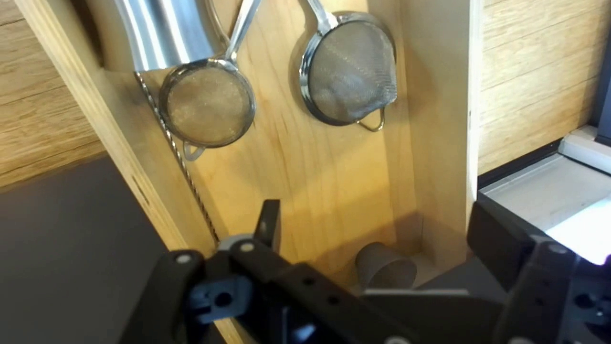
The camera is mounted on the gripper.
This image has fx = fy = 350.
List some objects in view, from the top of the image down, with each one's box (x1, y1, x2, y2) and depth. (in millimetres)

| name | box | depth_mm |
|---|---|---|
| metal mesh strainer | [300, 0, 397, 131] | 300 |
| stainless steel pot | [86, 0, 227, 71] | 191 |
| metal mesh strainer | [159, 0, 261, 161] | 289 |
| wooden drawer | [17, 0, 483, 286] | 423 |
| gray cup | [356, 242, 417, 291] | 408 |

